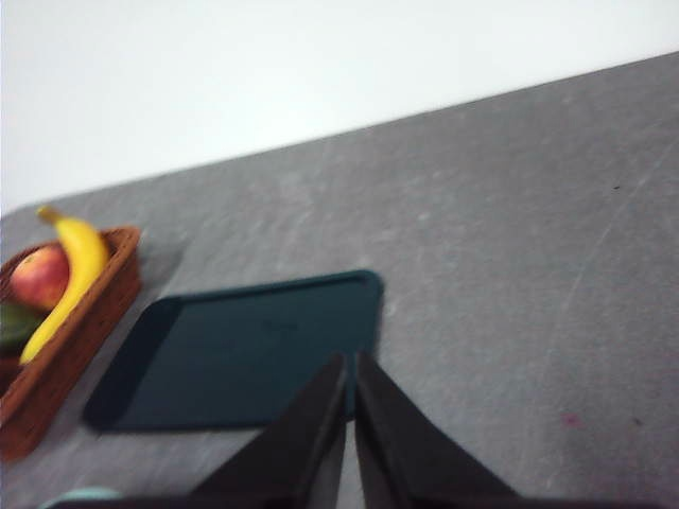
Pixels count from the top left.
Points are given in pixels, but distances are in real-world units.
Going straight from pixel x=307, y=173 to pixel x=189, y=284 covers 237mm.
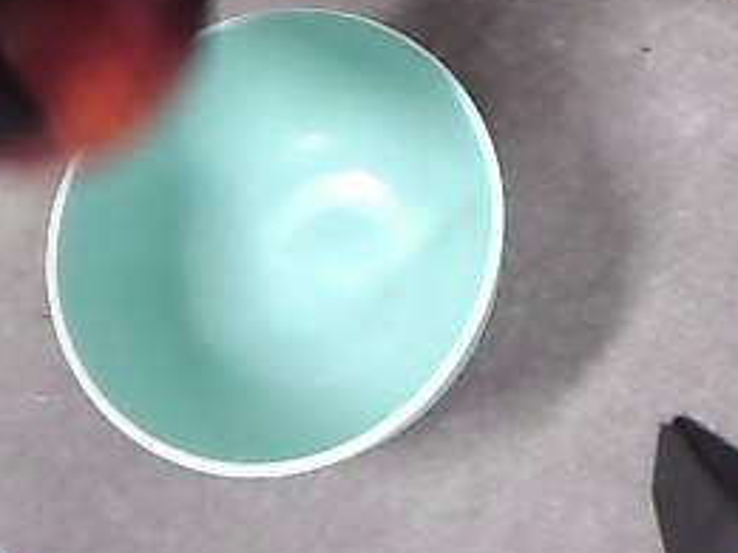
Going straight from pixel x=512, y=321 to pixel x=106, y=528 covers 129mm.
